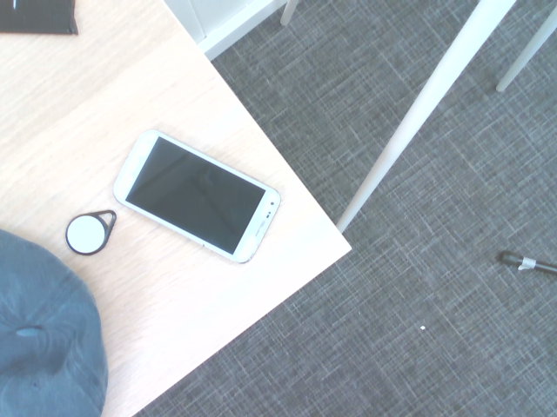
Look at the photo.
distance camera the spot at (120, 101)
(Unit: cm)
It's roughly 45.8 cm from the lens.
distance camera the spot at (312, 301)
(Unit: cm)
It's roughly 120.6 cm from the lens.
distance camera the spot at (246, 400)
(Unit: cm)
It's roughly 119.7 cm from the lens.
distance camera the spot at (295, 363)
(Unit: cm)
It's roughly 120.0 cm from the lens.
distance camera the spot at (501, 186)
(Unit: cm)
It's roughly 121.5 cm from the lens.
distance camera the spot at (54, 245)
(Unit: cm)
It's roughly 45.5 cm from the lens.
